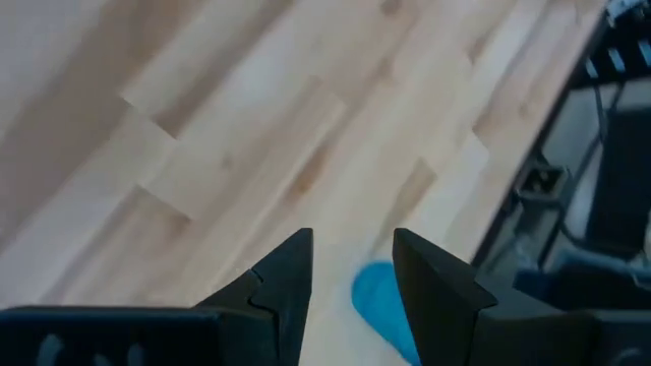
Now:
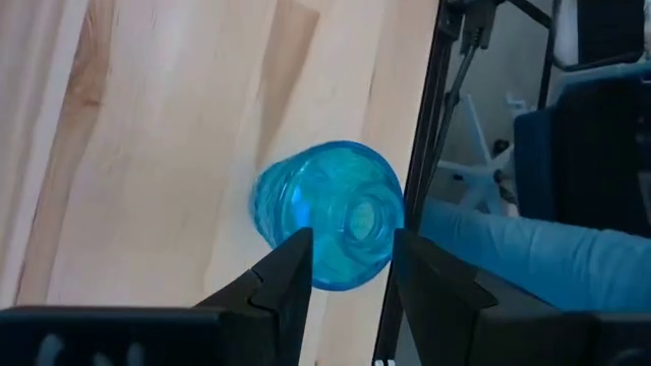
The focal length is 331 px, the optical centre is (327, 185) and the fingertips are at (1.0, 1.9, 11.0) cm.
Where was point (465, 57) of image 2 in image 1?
[516, 236]
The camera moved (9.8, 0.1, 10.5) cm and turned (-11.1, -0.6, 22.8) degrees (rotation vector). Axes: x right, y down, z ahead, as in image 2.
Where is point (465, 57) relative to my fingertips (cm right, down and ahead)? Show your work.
Same point in image 1: (516, 236)
Lens distortion: small
Without the rotation = (516, 236) rotated by (11.1, 0.6, -22.8) degrees = (515, 94)
Disparity in x = 515 - 465 = 50 px
Pixels from centre = 515 - 327 = 188 px
Depth = (focal length * move right - pixels from centre * move ahead) / disparity = (331 * 9.8 - 188 * 10.5) / 50 = (3243.8 - 1974) / 50 = 1269.8 / 50 = 25.4 cm
Right of the camera ≈ 10.7 cm
Down from the camera ≈ -10.0 cm
From the fingertips = (right, down, depth) - fingertips = (10.7, -10.0, 25.4) - (1.0, 1.9, 11.0) = (9.7, -11.9, 14.4) cm
Between the fingers? no
